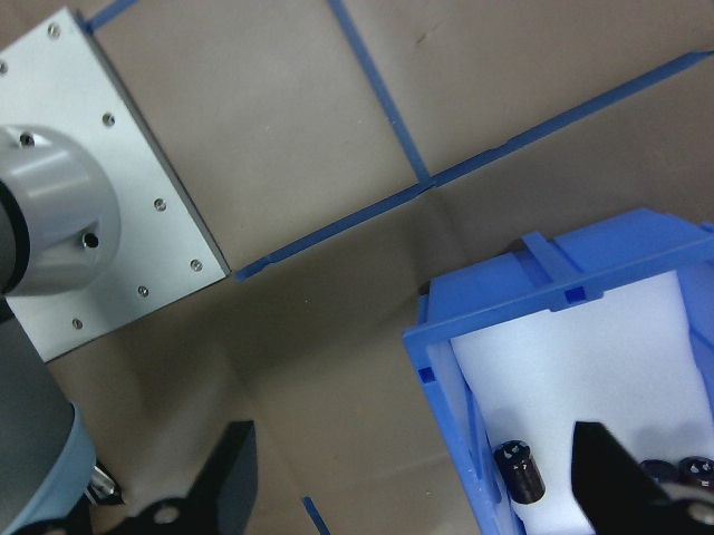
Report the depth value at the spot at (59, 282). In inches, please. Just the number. 17.5
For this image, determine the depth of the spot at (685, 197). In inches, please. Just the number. 15.6
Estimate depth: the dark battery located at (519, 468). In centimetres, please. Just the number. 42.0
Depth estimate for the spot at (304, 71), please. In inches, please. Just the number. 16.2
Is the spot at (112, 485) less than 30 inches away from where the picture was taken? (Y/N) Y
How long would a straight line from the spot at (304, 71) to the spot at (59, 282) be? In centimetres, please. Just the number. 27.6
